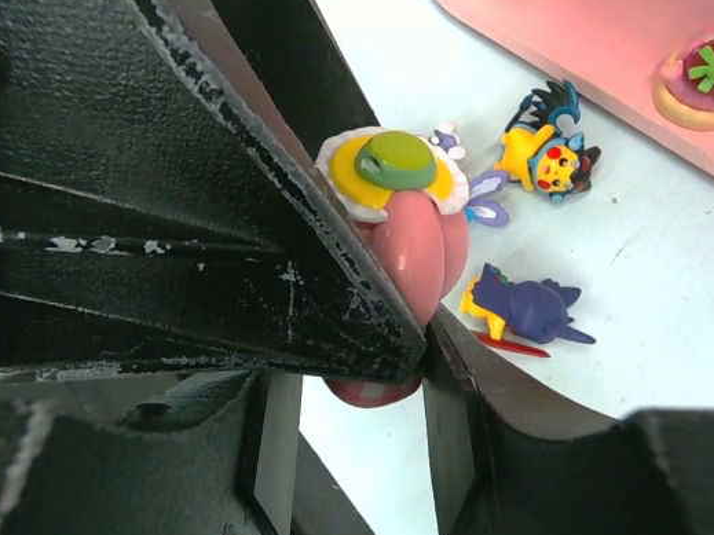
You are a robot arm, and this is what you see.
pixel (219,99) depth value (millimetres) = 65
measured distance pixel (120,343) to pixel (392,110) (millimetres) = 340
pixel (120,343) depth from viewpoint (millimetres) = 85
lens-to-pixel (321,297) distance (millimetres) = 88
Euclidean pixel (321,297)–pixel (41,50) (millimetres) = 50
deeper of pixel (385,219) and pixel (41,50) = pixel (385,219)
